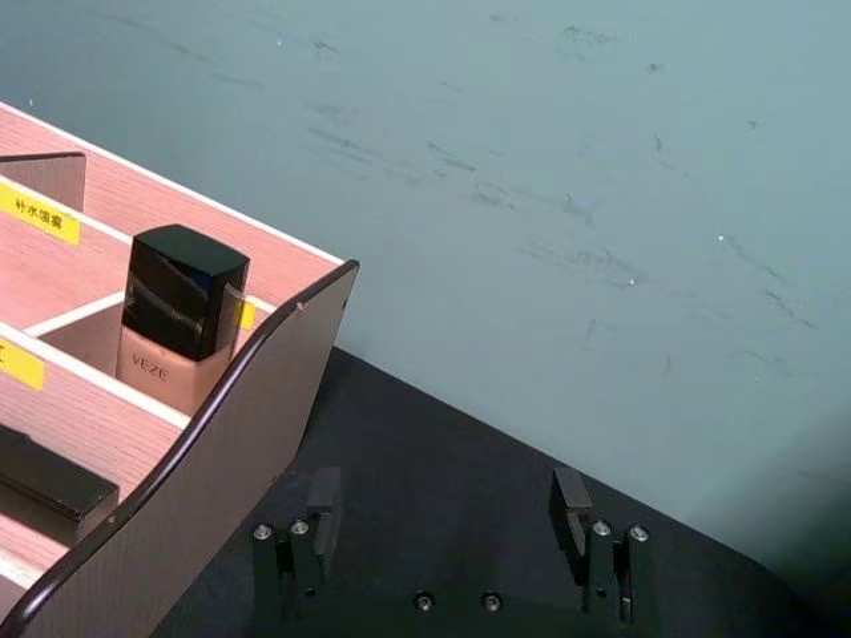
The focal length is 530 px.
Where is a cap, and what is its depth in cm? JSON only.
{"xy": [184, 278], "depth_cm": 19.3}
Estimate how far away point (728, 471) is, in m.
0.40
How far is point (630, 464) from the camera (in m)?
0.42
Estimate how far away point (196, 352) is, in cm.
20.5
